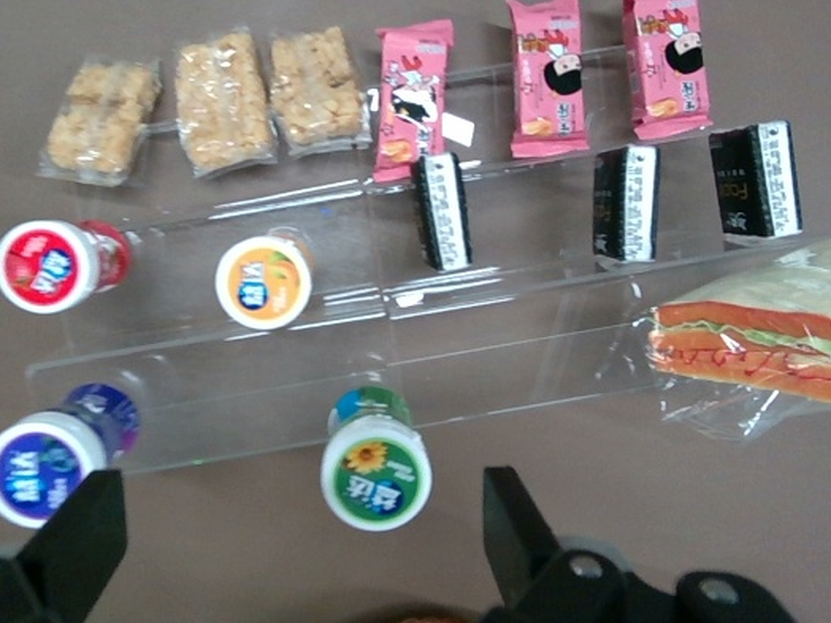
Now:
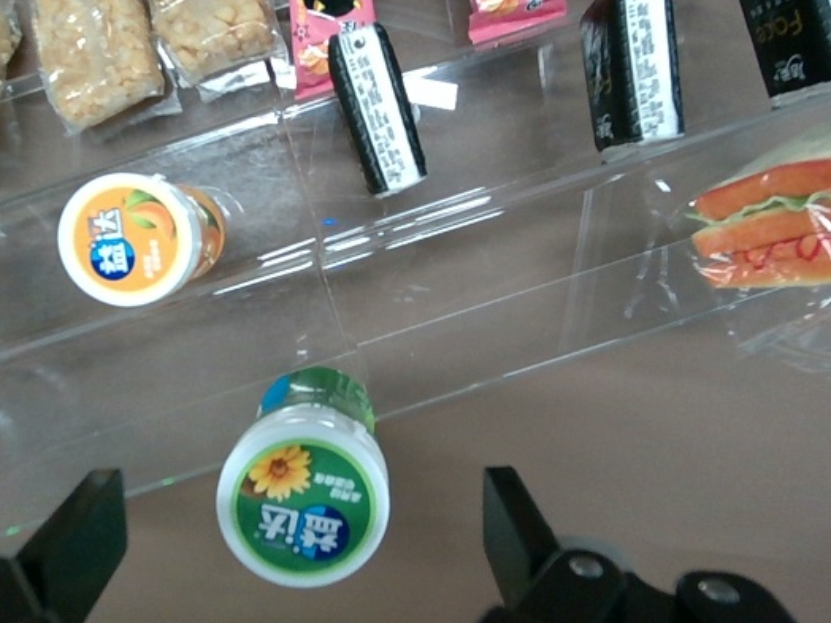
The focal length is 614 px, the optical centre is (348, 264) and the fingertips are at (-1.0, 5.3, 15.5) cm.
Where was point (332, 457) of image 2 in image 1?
[400, 452]
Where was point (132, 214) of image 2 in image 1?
[271, 268]
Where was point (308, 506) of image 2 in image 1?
[380, 480]
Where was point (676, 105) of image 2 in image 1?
[651, 239]
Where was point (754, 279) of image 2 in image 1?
[683, 370]
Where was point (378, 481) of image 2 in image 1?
[425, 470]
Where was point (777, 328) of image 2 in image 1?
[692, 407]
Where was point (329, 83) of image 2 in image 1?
[404, 172]
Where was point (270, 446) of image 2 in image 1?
[363, 440]
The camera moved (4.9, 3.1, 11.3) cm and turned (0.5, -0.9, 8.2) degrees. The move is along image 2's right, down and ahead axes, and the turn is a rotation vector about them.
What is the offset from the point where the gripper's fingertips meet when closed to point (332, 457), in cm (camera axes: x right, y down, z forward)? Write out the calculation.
Match in image 1: (400, 452)
Lens distortion: small
Corrected for the turn = (400, 452) rotated by (-0.5, 0.9, -8.2) degrees = (437, 448)
Shift in x = 437 - 332 = 105 px
Pixels from centre = 437 - 348 = 89 px
Depth = (focal length * move right - pixels from centre * move ahead) / shift = (614 * 4.9 - 89 * 11.3) / 105 = (3008.6 - 1005.7) / 105 = 2002.9 / 105 = 19.1 cm
Right of the camera = (x - centre x) * depth / focal length = (332 - 348) * 19.1 / 614 = -0.5 cm
Down from the camera = (y - centre y) * depth / focal length = (457 - 264) * 19.1 / 614 = 6.0 cm
From the fingertips = (right, down, depth) - fingertips = (-0.5, 6.0, 19.1) - (-1.0, 5.3, 15.5) = (0.5, 0.7, 3.6) cm
Between the fingers? no
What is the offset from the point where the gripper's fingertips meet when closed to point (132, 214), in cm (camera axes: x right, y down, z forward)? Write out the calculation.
Match in image 1: (271, 268)
Lens distortion: small
Corrected for the turn = (271, 268) rotated by (-0.5, 0.9, -8.2) degrees = (282, 284)
Shift in x = 282 - 132 = 150 px
Pixels from centre = 282 - 348 = -66 px
Depth = (focal length * move right - pixels from centre * move ahead) / shift = (614 * 4.9 - (-66) * 11.3) / 150 = (3008.6 - (-745.8)) / 150 = 3754.4 / 150 = 25.0 cm
Right of the camera = (x - centre x) * depth / focal length = (132 - 348) * 25.0 / 614 = -8.8 cm
Down from the camera = (y - centre y) * depth / focal length = (214 - 264) * 25.0 / 614 = -2.0 cm
From the fingertips = (right, down, depth) - fingertips = (-8.8, -2.0, 25.0) - (-1.0, 5.3, 15.5) = (-7.8, -7.3, 9.5) cm
Between the fingers? no
